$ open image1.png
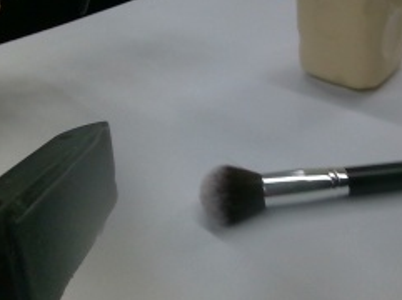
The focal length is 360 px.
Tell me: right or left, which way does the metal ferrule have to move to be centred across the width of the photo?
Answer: left
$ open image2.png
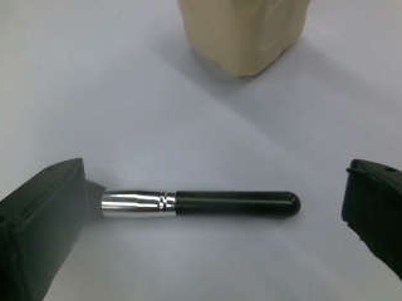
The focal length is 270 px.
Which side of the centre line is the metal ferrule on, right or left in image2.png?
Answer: left
